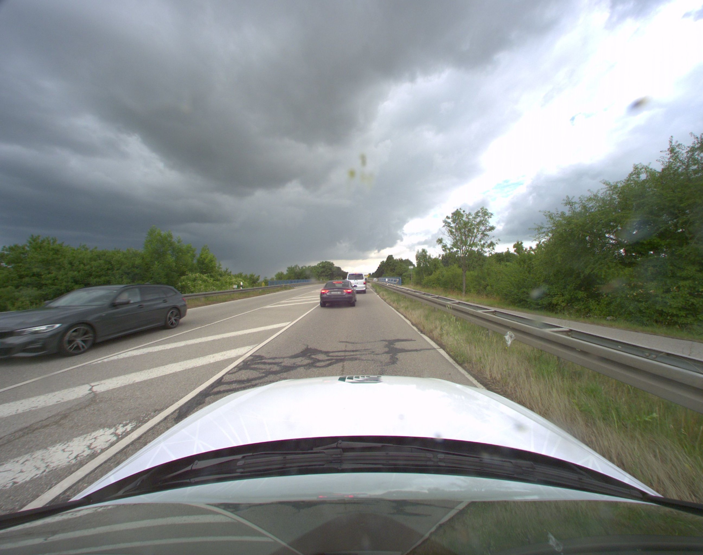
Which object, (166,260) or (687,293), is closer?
(687,293)

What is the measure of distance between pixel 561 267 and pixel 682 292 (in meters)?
3.88

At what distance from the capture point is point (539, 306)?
35.2 ft

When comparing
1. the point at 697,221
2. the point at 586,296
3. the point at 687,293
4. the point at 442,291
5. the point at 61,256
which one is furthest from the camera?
the point at 442,291

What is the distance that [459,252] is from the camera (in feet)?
59.7

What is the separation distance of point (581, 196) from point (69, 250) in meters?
25.3

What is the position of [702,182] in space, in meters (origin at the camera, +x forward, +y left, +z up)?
(6.35, -8.36, 2.22)

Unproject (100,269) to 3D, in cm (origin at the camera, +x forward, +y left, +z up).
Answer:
(1481, 1442, 37)

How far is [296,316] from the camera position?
10687 mm

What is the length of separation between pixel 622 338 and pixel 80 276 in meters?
22.4

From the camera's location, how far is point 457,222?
1903cm

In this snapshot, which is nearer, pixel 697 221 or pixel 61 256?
pixel 697 221

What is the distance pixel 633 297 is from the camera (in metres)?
7.77

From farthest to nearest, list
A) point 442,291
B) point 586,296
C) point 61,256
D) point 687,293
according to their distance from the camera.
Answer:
point 442,291 > point 61,256 > point 586,296 > point 687,293

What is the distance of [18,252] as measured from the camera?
14.8m

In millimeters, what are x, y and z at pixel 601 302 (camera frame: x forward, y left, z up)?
(8586, -8007, -838)

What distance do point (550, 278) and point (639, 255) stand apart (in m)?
2.76

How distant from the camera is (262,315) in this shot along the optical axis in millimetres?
10973

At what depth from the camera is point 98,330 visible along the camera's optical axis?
6.34 m

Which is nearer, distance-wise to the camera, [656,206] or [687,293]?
[656,206]

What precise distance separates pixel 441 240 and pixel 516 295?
31.6 ft

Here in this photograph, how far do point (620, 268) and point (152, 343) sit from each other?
1517 cm

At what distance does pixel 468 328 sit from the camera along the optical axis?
250 inches
